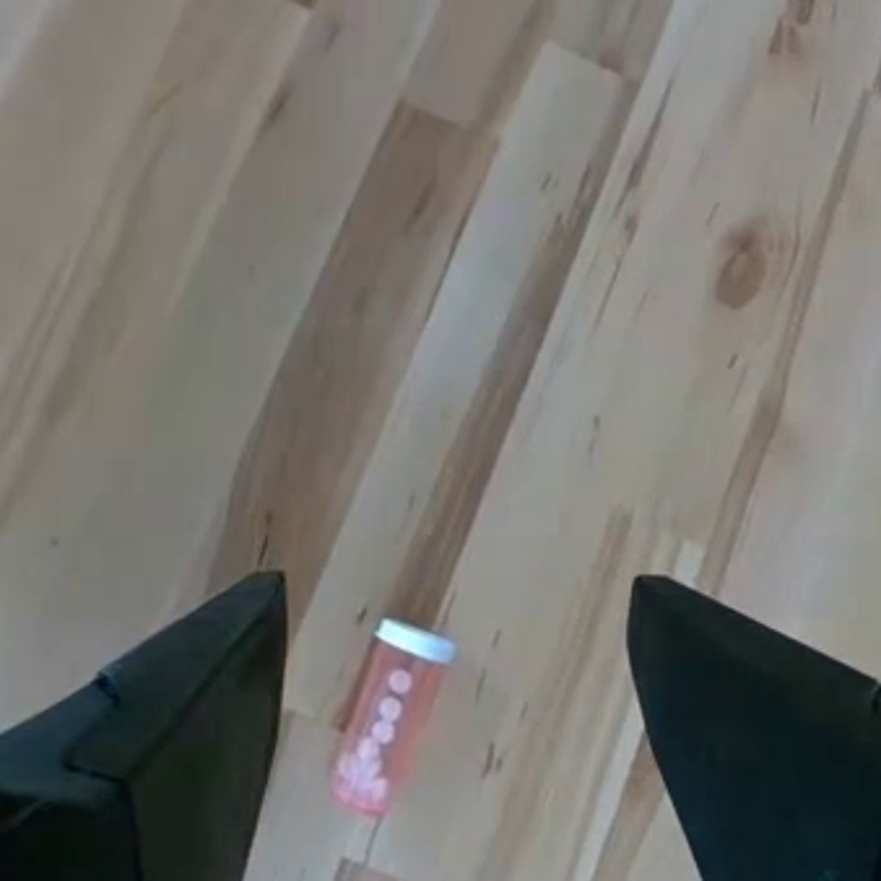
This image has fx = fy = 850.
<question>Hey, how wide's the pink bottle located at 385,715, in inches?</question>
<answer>1.0 in</answer>
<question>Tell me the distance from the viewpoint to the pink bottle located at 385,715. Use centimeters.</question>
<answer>About 29.8 cm from the camera.</answer>
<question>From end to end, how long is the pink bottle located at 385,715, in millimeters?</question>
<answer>Roughly 68 mm.</answer>
